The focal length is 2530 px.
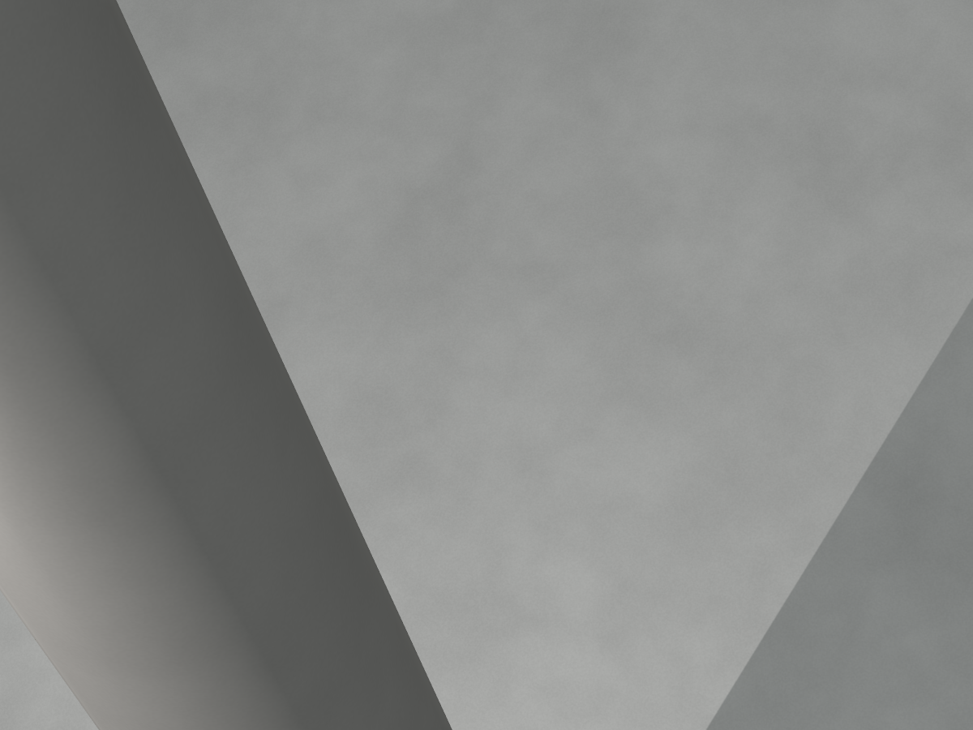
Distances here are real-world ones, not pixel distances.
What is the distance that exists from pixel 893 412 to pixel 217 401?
51.4cm

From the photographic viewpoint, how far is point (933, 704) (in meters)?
0.85

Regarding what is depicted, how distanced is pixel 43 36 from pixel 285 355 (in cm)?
62.3

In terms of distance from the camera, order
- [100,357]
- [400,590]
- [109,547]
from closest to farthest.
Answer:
[100,357] < [109,547] < [400,590]

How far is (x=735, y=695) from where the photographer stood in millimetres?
870

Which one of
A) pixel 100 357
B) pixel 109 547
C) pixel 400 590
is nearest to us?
pixel 100 357

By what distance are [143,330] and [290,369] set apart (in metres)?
0.57

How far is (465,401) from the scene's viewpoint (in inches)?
37.29

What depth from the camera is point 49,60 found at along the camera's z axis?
1.172ft

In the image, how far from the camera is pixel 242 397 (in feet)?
1.42

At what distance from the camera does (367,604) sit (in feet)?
1.66

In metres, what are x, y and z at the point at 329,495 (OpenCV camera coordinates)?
(-0.030, 0.025, 0.479)

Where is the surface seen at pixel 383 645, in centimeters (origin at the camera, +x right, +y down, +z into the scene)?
(-2.1, 5.7, 51.6)

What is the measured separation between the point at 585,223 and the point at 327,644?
19.54 inches

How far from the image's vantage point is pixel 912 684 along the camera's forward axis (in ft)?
2.81

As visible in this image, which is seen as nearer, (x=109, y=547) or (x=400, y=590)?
(x=109, y=547)

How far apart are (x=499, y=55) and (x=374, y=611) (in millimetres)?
534

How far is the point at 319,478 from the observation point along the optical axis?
0.47 metres

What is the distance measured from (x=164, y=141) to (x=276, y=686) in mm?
131

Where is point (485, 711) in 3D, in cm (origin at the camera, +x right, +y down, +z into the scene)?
(0.0, 12.2, 89.0)

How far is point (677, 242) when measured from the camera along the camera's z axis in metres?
0.95

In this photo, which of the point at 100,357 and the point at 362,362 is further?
the point at 362,362
